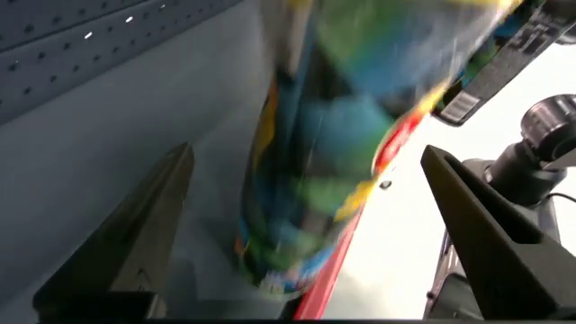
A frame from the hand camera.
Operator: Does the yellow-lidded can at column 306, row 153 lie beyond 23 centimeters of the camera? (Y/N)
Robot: N
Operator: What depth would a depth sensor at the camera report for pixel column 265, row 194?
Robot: It's about 12.7 centimeters away.
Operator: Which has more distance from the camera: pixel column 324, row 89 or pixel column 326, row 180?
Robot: Pixel column 326, row 180, it's more distant.
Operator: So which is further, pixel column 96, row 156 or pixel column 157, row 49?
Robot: Pixel column 157, row 49 is farther.
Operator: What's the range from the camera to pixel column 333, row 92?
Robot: 8.7 centimeters from the camera.
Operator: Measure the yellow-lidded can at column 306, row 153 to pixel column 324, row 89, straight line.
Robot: I'd say 2.4 centimeters.
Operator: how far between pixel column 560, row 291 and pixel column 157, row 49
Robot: They're about 42.4 centimeters apart.
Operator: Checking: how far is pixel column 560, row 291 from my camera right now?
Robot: Maybe 7.1 centimeters.
